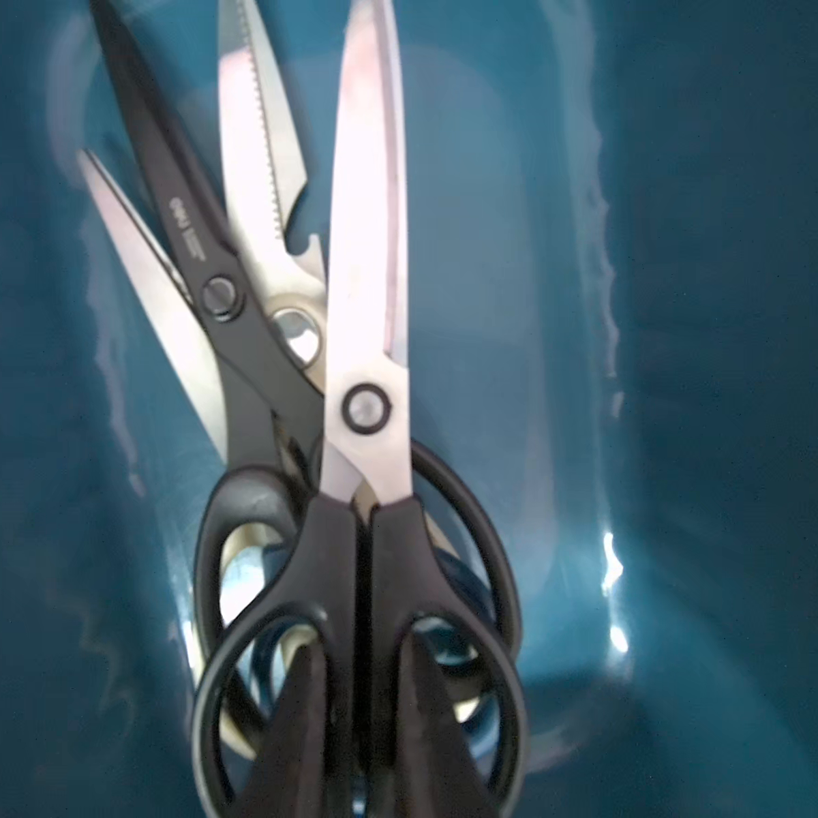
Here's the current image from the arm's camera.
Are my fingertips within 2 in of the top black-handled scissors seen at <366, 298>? no
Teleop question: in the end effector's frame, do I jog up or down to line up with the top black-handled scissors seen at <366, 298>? up
